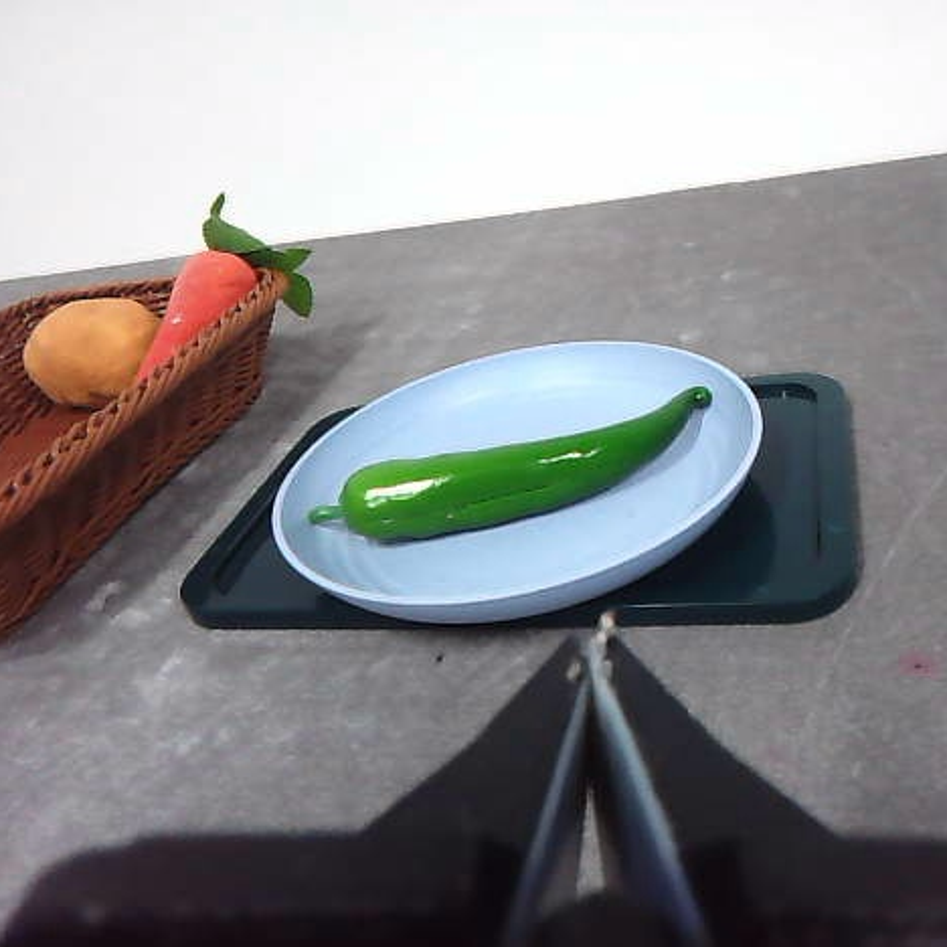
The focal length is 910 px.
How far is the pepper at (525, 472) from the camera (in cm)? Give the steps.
True span ~ 15.2 cm
Edges: (316, 523), (674, 437)
Span in pixels = sqrt((674 - 316)**2 + (523 - 437)**2) = 368 px
Depth = focal length * true span / span in pixels = 910 * 15.2 / 368 = 37.6 cm
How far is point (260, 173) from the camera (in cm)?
77.5
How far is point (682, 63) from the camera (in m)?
0.67
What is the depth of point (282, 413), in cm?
51.8
